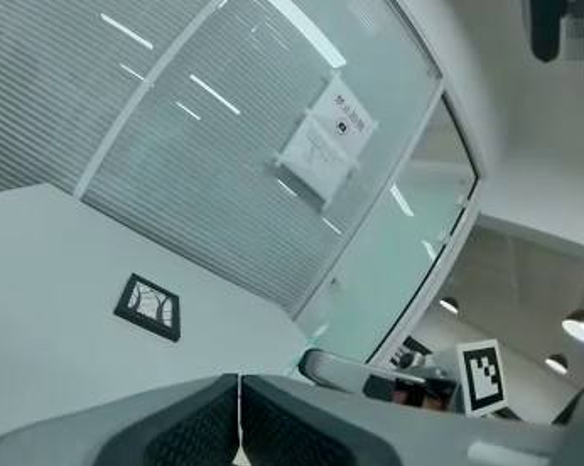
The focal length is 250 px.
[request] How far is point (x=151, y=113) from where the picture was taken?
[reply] ~72.9 cm
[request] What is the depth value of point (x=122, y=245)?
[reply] ~57.0 cm
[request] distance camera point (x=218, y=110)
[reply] ~84.6 cm
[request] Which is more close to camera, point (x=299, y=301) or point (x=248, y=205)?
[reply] point (x=248, y=205)
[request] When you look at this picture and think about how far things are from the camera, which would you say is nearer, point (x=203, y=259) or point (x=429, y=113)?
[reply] point (x=203, y=259)
